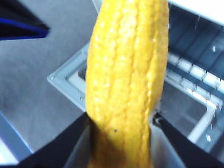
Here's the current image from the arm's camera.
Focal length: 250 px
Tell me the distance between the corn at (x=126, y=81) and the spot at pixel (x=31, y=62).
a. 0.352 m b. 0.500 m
b
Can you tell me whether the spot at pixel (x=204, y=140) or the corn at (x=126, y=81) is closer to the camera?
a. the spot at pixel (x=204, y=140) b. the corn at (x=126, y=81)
b
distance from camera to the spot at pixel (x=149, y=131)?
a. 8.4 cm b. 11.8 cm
b
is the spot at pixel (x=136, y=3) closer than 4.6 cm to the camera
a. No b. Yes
a
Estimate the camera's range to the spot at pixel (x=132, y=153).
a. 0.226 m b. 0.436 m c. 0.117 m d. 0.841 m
c
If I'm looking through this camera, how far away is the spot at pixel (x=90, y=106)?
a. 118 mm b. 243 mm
a
